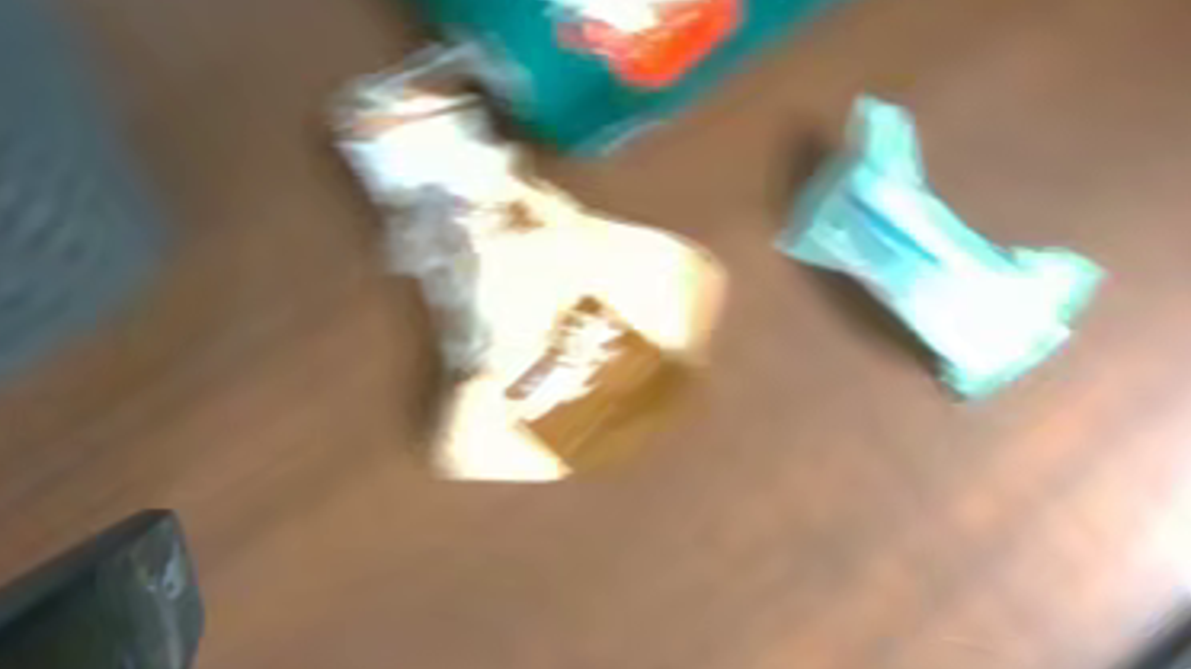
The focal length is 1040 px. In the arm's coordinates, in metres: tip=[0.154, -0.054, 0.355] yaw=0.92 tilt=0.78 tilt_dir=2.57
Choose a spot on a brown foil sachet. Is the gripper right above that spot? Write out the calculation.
Brown foil sachet: at (571, 296)
Spot straight below the gripper: (768, 568)
Offset right in the image ≈ -0.084 m
Offset up in the image ≈ 0.111 m
Image right, in the arm's axes = (cos(yaw), sin(yaw)) = (cos(0.92), sin(0.92)) = (0.606, 0.796)
Image up, in the arm's axes = (-sin(yaw), cos(yaw)) = (-0.796, 0.606)
Move = offset right × image right + offset up × image up = -0.084 × (0.606, 0.796) + 0.111 × (-0.796, 0.606) = (-0.139, 0.000) m
Goal = tip + move = (0.154, -0.054) + (-0.139, 0.000) = (0.015, -0.054) m
Distance to move = √((-0.139)² + 0.000²) = 0.139 m
Lined up (within 0.02 m)? 0.139 ≥ 0.02, so no
